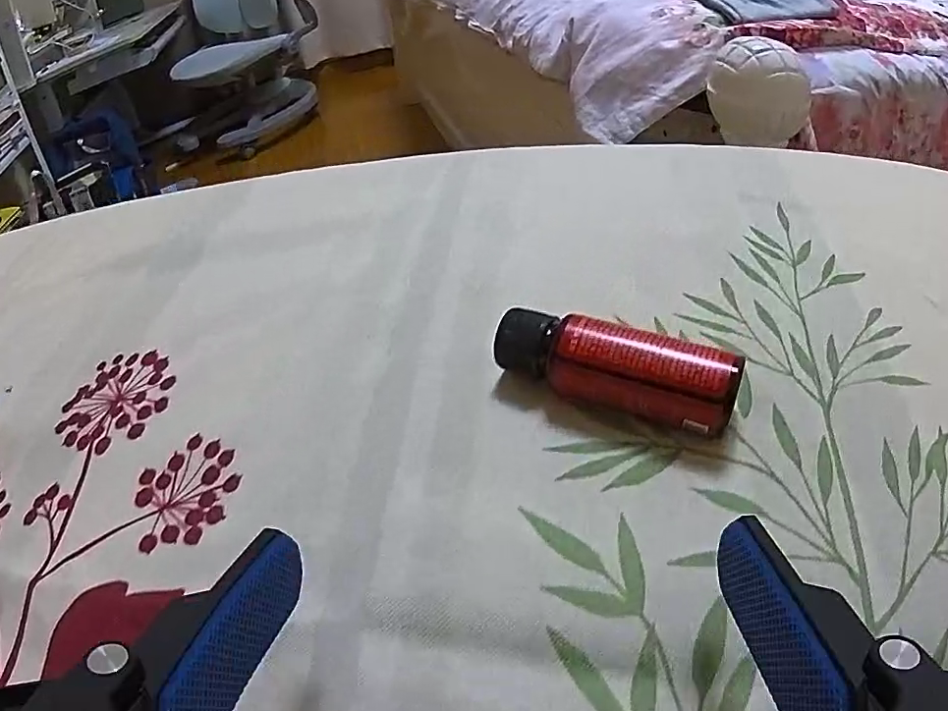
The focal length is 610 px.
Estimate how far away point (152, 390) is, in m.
0.20
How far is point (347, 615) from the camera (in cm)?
13.5
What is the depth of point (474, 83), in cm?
114.2
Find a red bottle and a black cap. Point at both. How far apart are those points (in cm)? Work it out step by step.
Red bottle: at (594, 361), depth ~ 16.1 cm
Black cap: at (524, 335), depth ~ 17.2 cm
Gap across the image ~ 2.0 cm
Depth gap = 17.2 - 16.1 = 1.1 cm
Total distance = sqrt(gap across the image**2 + depth gap**2) = sqrt(2.0**2 + 1.1**2) = 2.3 cm
